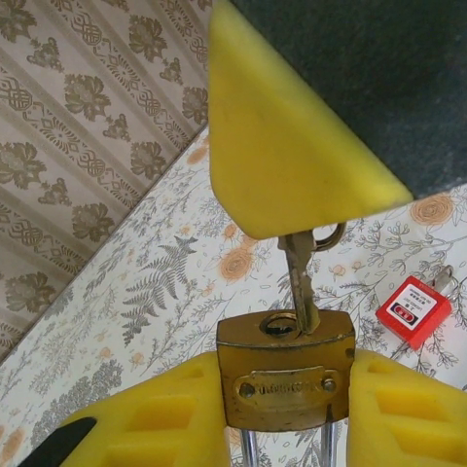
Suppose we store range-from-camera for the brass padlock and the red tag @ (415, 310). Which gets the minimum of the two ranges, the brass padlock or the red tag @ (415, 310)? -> the brass padlock
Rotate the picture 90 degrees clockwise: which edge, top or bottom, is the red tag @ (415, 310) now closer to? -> bottom
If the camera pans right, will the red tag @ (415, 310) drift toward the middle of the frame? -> yes
